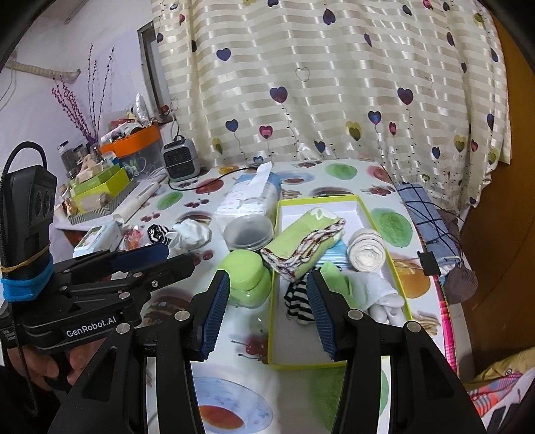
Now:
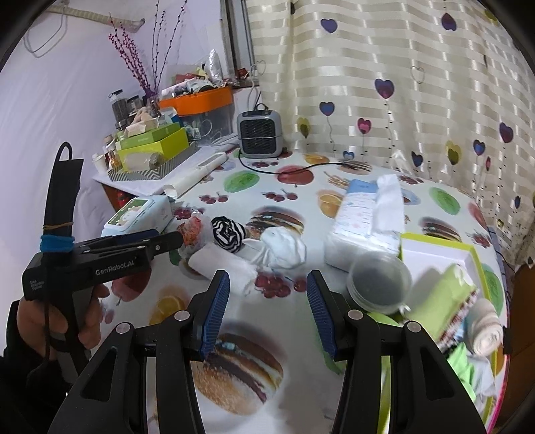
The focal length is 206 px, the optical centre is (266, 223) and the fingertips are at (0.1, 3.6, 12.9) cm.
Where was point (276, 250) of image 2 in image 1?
[183, 233]
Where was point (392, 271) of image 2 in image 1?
[250, 223]
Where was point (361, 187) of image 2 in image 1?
[243, 179]
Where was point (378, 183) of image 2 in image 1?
[257, 172]
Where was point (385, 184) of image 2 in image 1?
[262, 171]
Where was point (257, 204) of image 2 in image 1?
[180, 213]
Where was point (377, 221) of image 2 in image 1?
[244, 195]
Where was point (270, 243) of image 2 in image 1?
[179, 230]
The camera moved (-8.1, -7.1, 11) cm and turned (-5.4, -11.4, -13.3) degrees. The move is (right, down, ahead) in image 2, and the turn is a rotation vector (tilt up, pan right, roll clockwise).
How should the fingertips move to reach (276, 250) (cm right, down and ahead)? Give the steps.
Match in image 1: (183, 233)
Lens distortion: small
Without the rotation = (183, 233) rotated by (5.4, 11.4, 13.3) degrees = (229, 200)
Disparity in y = 200 - 250 = -50 px
Pixels from centre = 200 - 223 = -23 px
Depth = (focal length * move down - pixels from centre * move ahead) / disparity = (206 * (-7.1) - (-23) * 11) / (-50) = (-1462.6 - (-253)) / (-50) = -1209.6 / (-50) = 24.2 cm
Right of the camera = (x - centre x) * depth / focal length = (276 - 266) * 24.2 / 206 = 1.2 cm
Down from the camera = (y - centre y) * depth / focal length = (250 - 223) * 24.2 / 206 = 3.2 cm
Offset = (right, down, depth) - fingertips = (1.2, 3.2, 24.2) - (0.1, 3.6, 12.9) = (1.1, -0.4, 11.3) cm
Between the fingers? no
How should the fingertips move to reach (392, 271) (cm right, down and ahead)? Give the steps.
Match in image 1: (250, 223)
Lens distortion: too large to triangulate
Estimated depth ~ 17.5 cm
Right of the camera ~ 12.7 cm
Down from the camera ~ 4.8 cm
Offset = (right, down, depth) - fingertips = (12.7, 4.8, 17.5) - (0.1, 3.6, 12.9) = (12.6, 1.2, 4.6) cm
Between the fingers? no
